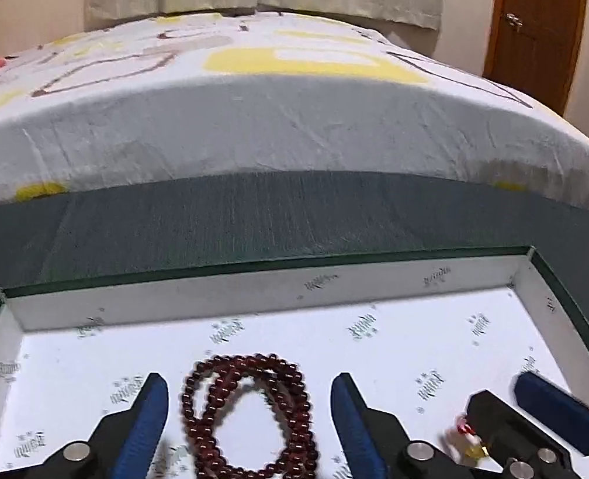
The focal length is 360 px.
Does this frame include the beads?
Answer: Yes.
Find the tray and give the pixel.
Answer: x=426, y=289
